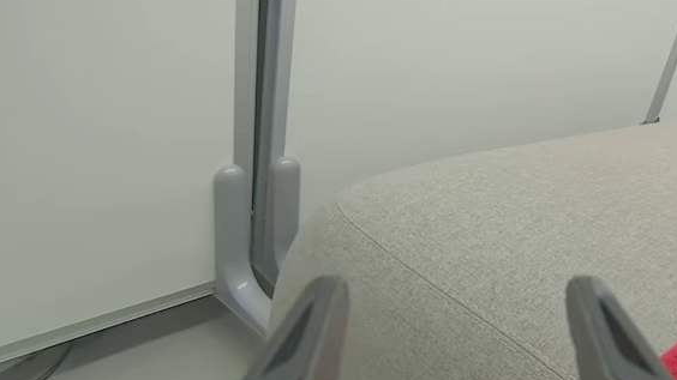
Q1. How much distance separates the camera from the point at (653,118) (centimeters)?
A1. 136 cm

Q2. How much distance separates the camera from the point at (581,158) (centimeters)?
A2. 56 cm

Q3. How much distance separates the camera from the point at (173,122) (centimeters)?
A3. 70 cm

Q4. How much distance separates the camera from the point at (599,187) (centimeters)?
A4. 49 cm

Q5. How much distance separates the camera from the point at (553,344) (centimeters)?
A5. 33 cm

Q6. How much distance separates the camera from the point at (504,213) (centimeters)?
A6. 44 cm

